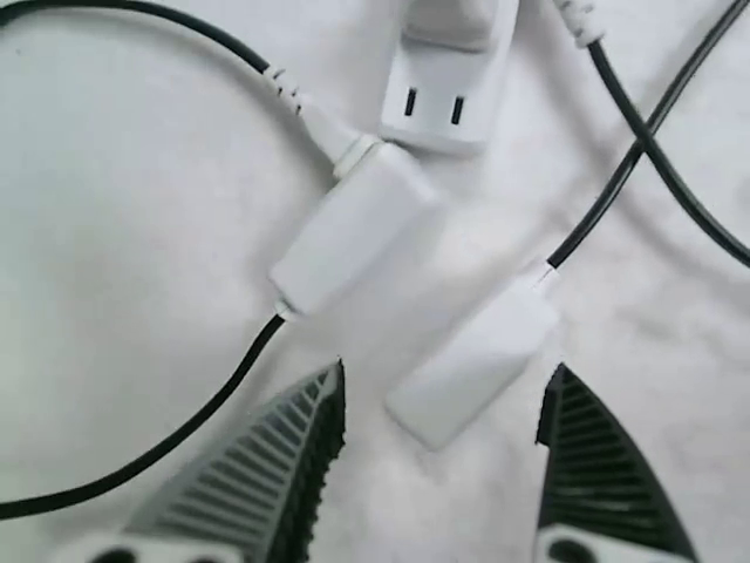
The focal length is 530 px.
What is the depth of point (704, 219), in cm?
13.8
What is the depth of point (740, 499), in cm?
15.6
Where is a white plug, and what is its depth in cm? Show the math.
Location: (469, 358)
Edges: (457, 330), (508, 385)
Size in pixels = √((508 - 457)² + (385 - 330)²) = 75 px
True size ≈ 2.0 cm
Depth = focal length · true size / size in pixels = 530 · 2.0 / 75 = 14.1 cm
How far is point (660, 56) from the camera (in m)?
0.139
